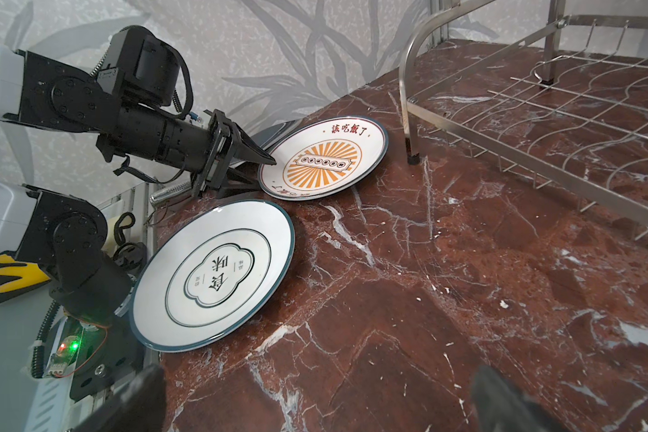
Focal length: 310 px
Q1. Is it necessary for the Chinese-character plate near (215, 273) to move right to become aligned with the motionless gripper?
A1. yes

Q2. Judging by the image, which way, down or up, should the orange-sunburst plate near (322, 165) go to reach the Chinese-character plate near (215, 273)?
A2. down

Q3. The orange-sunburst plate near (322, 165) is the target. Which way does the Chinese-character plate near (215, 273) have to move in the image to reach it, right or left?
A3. right

